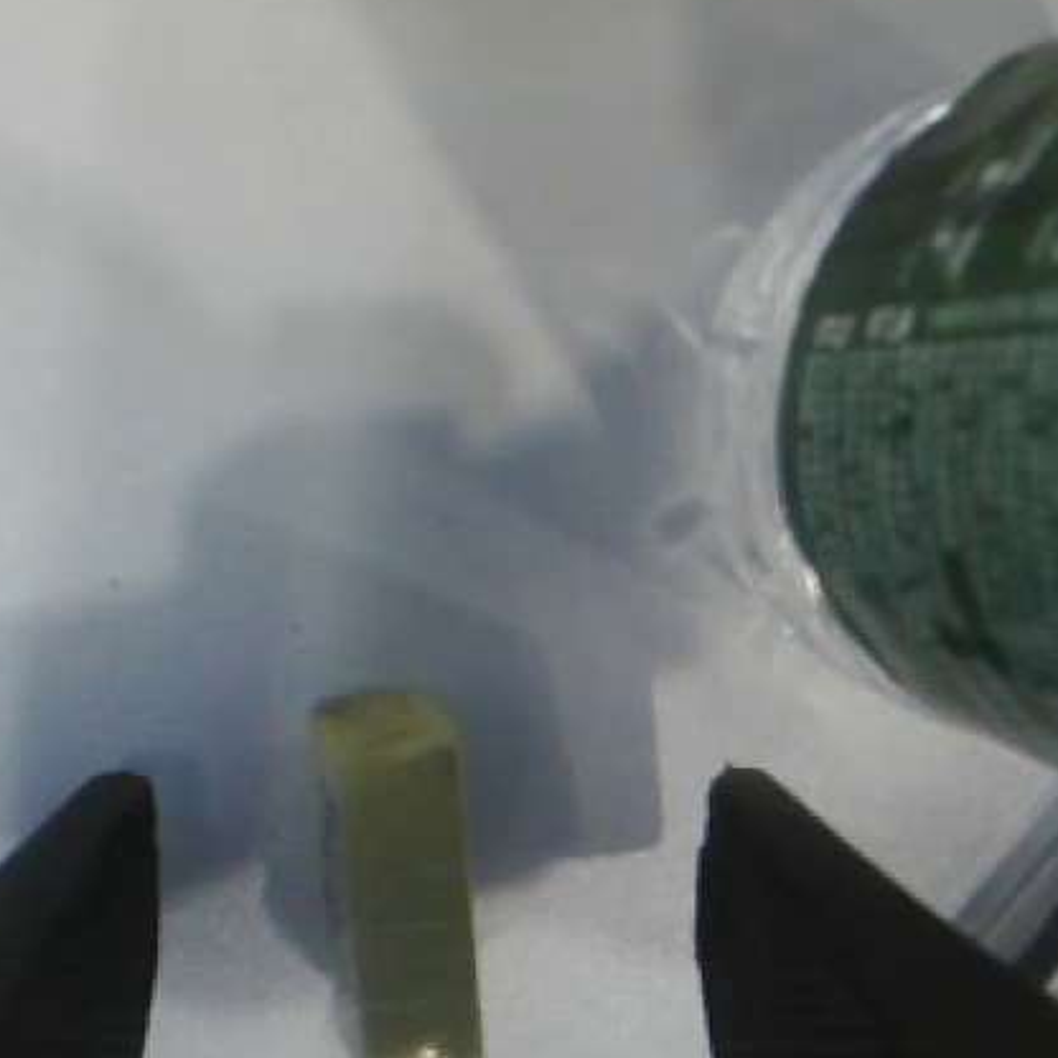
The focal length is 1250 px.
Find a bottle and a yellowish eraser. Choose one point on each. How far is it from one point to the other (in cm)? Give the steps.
Bottle: pixel (962, 344), depth ≈ 7.6 cm
Yellowish eraser: pixel (392, 748), depth ≈ 11.0 cm
Offset in the image plane ≈ 4.6 cm
Depth offset = 11.0 - 7.6 = 3.4 cm
Straight-line distance = √(offset in the image plane² + depth offset²) = √(4.6² + 3.4²) = 5.7 cm
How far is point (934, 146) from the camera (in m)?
0.09
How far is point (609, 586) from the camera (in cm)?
13.1
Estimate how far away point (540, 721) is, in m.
0.13
